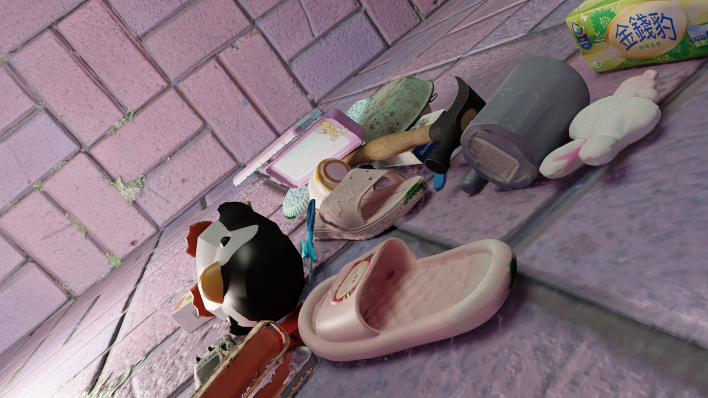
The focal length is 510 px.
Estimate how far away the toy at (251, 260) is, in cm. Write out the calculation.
Opposite edges: (243, 202), (243, 335)
True span ≈ 14.7 cm
Span in pixels = 335 - 202 = 133 px
Depth = focal length × true span / span in pixels = 510 × 14.7 / 133 = 56.4 cm
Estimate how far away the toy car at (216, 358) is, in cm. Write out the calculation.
Opposite edges: (232, 336), (194, 382)
True span ≈ 6.5 cm
Span in pixels = √((232 - 194)² + (382 - 336)²) = 60 px
Depth = focal length × true span / span in pixels = 510 × 6.5 / 60 = 55.2 cm
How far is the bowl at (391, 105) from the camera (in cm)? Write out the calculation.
Opposite edges: (425, 79), (365, 143)
True span ≈ 14.2 cm
Span in pixels = √((425 - 365)² + (143 - 79)²) = 88 px
Depth = focal length × true span / span in pixels = 510 × 14.2 / 88 = 82.3 cm
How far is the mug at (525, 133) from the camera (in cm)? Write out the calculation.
Opposite edges: (570, 66), (468, 194)
True span ≈ 16.2 cm
Span in pixels = √((570 - 468)² + (194 - 66)²) = 164 px
Depth = focal length × true span / span in pixels = 510 × 16.2 / 164 = 50.4 cm
